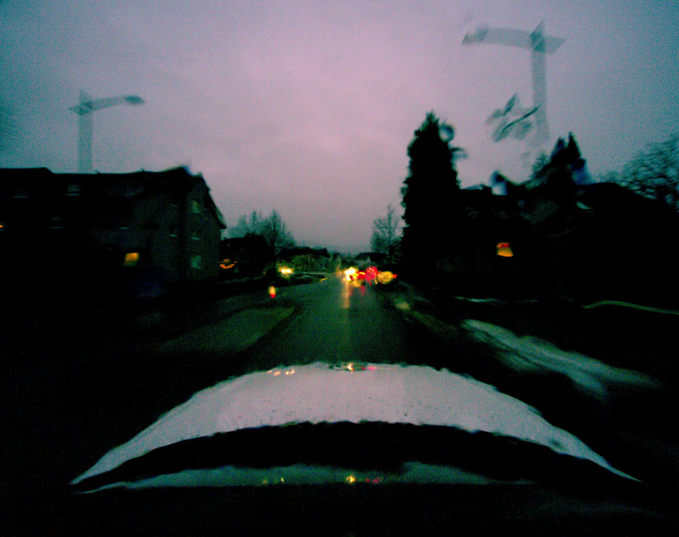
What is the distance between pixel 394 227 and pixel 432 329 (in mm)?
12511

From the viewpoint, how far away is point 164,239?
21933 millimetres

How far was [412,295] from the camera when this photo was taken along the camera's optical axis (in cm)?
1296

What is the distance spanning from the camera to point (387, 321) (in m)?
7.16

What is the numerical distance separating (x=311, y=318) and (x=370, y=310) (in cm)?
236

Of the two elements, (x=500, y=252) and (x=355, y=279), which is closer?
(x=500, y=252)

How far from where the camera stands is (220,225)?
31.7 metres

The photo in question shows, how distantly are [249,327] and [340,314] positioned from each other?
2917 millimetres

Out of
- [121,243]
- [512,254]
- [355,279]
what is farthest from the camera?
[355,279]

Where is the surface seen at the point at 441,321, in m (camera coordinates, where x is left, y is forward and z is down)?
(-2.63, 6.91, 1.46)

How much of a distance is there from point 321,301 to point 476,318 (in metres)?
6.55

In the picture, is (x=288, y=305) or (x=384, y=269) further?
(x=384, y=269)

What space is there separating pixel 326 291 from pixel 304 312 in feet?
26.6

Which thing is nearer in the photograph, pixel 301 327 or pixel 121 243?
pixel 301 327

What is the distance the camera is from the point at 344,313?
847cm

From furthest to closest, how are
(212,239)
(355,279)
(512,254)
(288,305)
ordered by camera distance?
(212,239)
(355,279)
(512,254)
(288,305)

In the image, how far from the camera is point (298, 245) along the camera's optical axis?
32.5m

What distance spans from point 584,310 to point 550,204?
54.3 feet

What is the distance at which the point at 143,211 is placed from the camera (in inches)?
778

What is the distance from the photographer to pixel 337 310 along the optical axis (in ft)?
29.5

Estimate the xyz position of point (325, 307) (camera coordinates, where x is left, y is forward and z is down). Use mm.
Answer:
(722, 9840, 1548)

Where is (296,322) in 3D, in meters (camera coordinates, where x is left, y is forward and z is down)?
(1.35, 7.13, 1.55)

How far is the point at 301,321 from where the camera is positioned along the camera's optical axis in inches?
287
